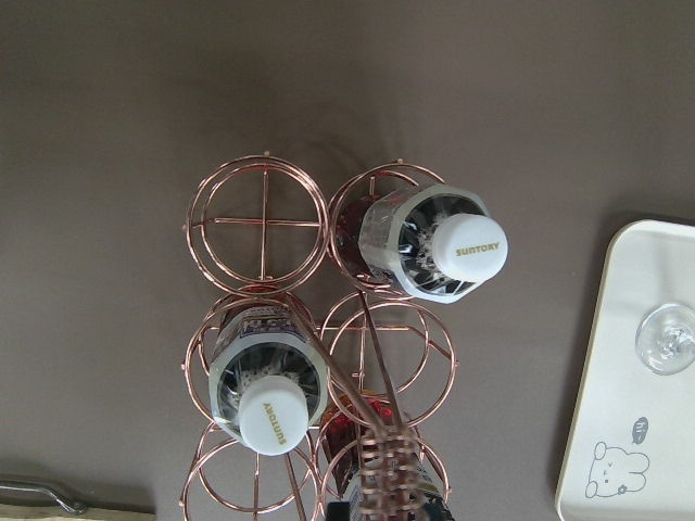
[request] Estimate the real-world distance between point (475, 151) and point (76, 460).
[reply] 17.1 inches
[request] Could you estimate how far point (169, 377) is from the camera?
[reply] Estimated at 17.0 inches.
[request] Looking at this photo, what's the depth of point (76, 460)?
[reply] 17.1 inches from the camera.
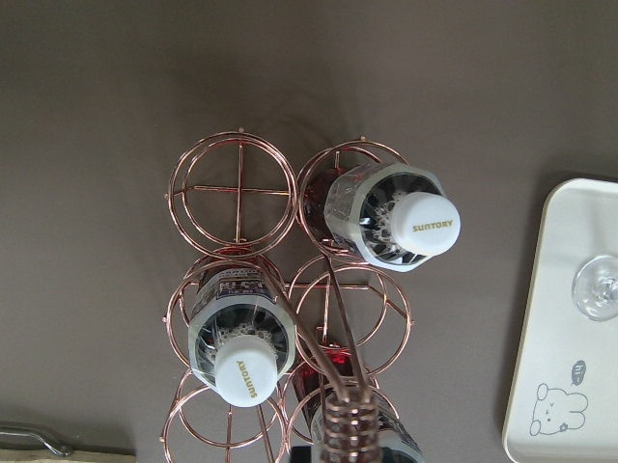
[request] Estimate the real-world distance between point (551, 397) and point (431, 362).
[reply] 5.6 inches
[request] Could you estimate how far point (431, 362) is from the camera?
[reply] Estimated at 18.1 inches.
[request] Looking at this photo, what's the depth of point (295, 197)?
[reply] 16.0 inches from the camera.
